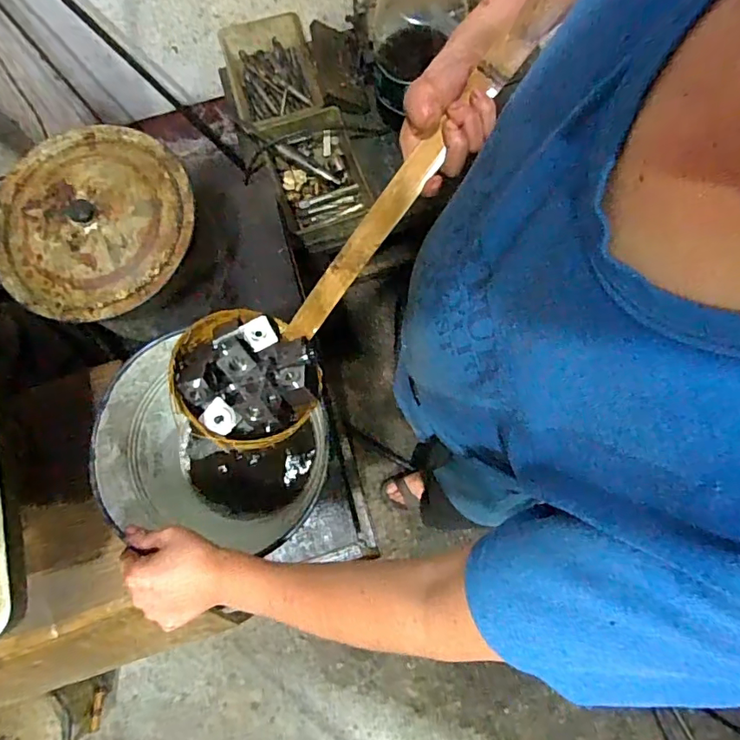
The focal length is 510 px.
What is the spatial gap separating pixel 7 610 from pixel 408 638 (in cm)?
38.6

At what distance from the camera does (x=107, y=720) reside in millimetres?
1304

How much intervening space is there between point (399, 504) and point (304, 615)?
3.248ft

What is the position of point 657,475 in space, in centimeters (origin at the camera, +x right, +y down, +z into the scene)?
(12.7, 4.6, 22.7)

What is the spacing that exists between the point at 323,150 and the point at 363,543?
0.790 metres

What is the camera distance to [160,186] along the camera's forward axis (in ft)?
2.062

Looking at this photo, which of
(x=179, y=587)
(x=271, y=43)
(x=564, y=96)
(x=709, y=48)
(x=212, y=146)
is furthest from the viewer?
(x=212, y=146)

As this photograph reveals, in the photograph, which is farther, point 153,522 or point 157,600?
point 153,522

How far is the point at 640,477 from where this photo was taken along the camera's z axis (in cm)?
23.5

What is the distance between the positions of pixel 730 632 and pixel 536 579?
8.8cm

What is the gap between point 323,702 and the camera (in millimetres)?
1314

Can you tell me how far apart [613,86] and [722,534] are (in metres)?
0.192

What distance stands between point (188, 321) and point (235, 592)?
18.15 inches

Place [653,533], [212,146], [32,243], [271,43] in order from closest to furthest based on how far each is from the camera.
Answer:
[653,533]
[32,243]
[271,43]
[212,146]

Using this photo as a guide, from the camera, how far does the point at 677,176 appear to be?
19.6cm

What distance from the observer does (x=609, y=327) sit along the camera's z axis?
23.2 cm

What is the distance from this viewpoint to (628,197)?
21.4 centimetres

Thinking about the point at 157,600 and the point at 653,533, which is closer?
the point at 653,533

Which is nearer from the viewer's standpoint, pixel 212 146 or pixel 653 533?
pixel 653 533

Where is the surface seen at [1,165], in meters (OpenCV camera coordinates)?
(-0.770, -0.428, 1.039)

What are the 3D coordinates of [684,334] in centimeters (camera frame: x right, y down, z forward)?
(12.6, -1.4, 20.4)

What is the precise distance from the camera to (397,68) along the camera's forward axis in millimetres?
1004

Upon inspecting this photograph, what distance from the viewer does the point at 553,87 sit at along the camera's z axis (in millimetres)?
262
